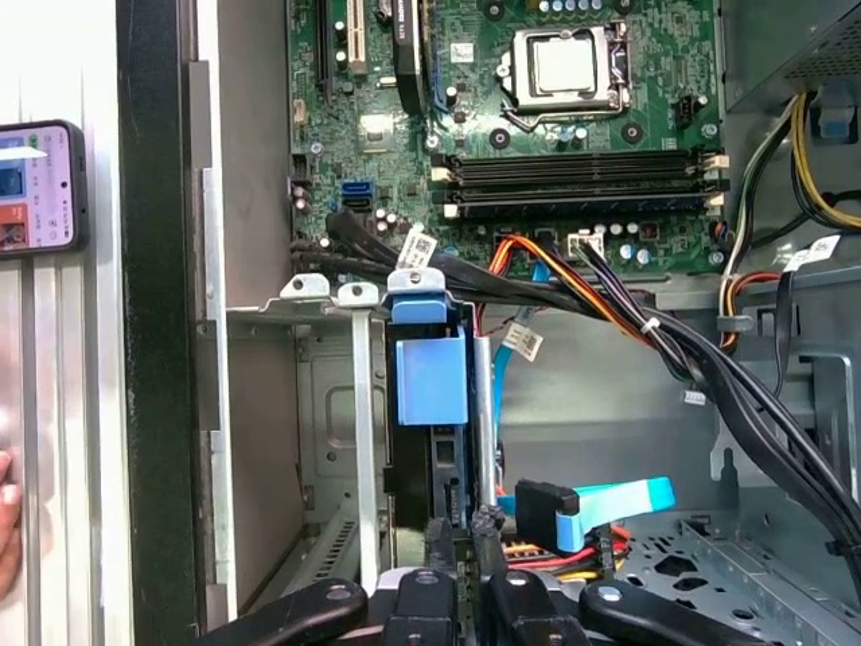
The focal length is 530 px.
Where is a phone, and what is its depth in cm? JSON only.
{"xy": [41, 182], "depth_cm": 31.4}
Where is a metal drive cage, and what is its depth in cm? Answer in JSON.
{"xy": [330, 303], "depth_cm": 17.8}
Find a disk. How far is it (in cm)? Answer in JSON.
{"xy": [431, 384], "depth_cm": 16.1}
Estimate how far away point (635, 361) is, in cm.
31.5
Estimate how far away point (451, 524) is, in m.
0.166
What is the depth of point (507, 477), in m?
0.315
